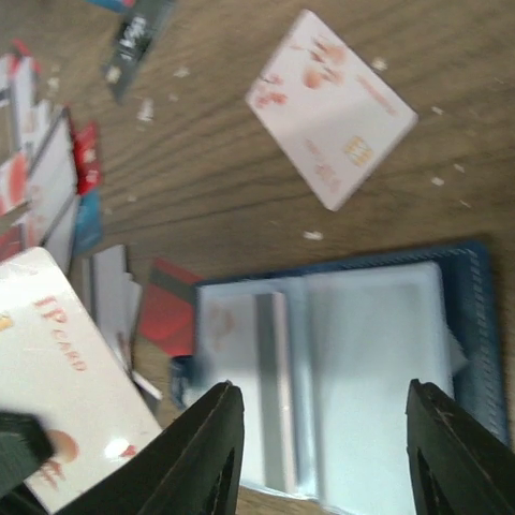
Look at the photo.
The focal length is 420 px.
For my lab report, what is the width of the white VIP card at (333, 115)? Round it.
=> ~5 cm.
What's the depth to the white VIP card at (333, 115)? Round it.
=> ~19 cm.
